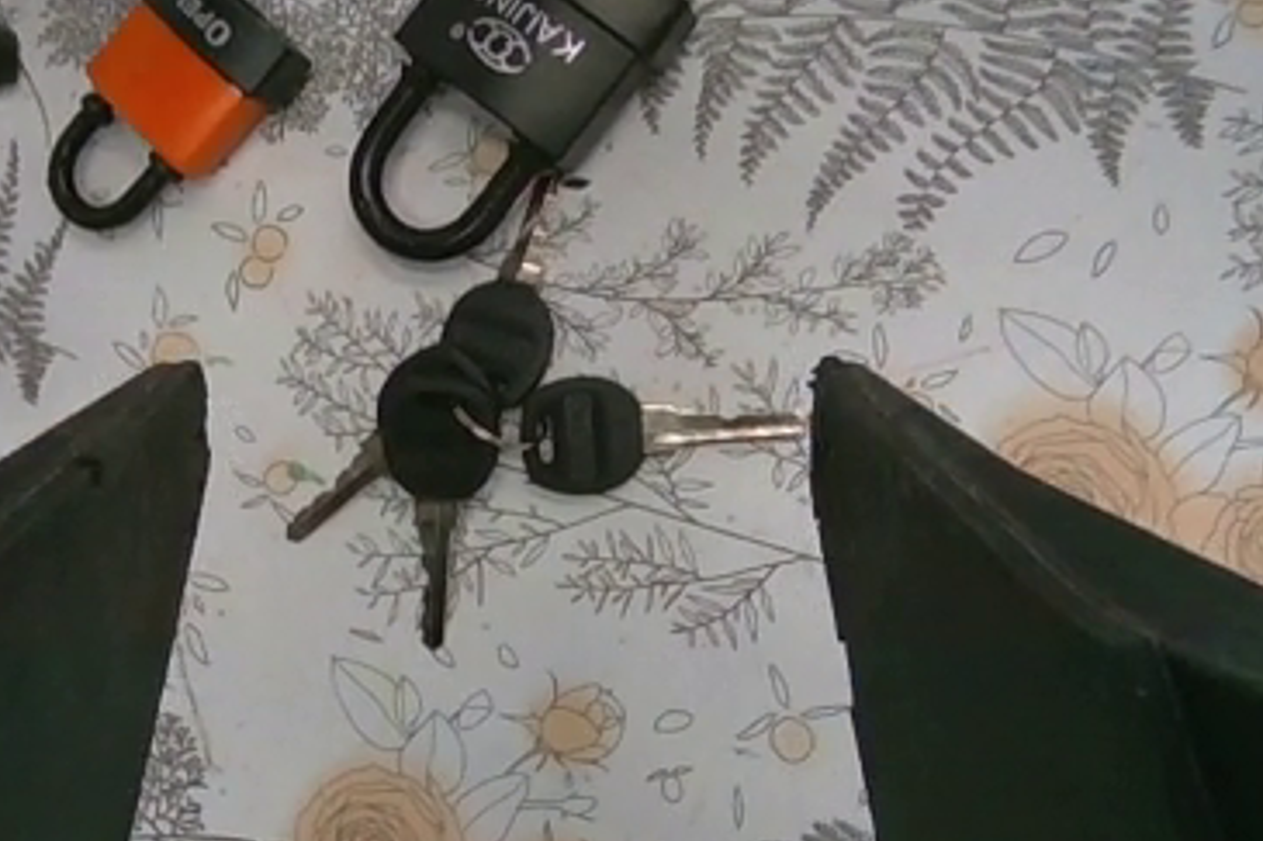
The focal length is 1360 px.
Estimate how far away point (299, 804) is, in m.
0.312
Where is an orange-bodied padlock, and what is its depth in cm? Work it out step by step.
Position in the image: (195, 67)
Edges: (97, 57), (219, 165)
Apparent span = sqrt((219 - 97)^2 + (165 - 57)^2) = 163 px
Actual span ≈ 4.2 cm
Depth = focal length * actual span / apparent span = 1360 * 4.2 / 163 = 35.0 cm
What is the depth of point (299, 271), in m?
0.340
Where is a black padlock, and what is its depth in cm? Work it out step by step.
Position in the image: (541, 19)
Edges: (401, 28), (582, 155)
Apparent span = sqrt((582 - 401)^2 + (155 - 28)^2) = 221 px
Actual span ≈ 5.3 cm
Depth = focal length * actual span / apparent span = 1360 * 5.3 / 221 = 32.6 cm
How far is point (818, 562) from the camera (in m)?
0.298
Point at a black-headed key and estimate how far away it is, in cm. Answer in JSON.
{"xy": [589, 430], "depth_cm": 30.8}
